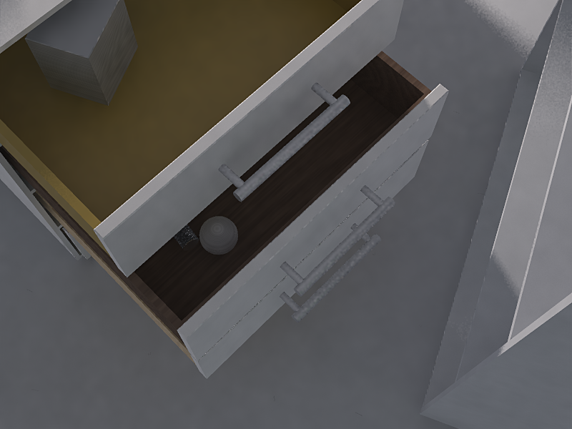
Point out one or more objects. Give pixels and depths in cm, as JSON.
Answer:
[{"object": "ball", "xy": [218, 235], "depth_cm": 75.5}]

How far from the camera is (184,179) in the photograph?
61.1 centimetres

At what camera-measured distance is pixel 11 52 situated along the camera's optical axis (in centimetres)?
75.1

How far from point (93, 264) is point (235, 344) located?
0.288m

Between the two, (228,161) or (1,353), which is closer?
(228,161)

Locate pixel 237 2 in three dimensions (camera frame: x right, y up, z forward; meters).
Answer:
(-0.050, 0.219, 0.776)

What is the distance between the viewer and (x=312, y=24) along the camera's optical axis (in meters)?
0.766

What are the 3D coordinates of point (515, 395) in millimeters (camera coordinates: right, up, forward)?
(213, -167, 696)

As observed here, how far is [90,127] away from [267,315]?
291mm

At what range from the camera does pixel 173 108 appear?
72.9 cm

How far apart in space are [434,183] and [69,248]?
50.8 centimetres

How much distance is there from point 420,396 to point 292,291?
0.775 ft

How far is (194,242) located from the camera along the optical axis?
2.520 feet

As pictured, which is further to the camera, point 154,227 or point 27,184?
point 27,184

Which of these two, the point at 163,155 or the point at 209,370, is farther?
the point at 209,370

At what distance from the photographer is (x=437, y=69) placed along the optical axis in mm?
1139

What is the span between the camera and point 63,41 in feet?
2.160

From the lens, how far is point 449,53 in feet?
3.772
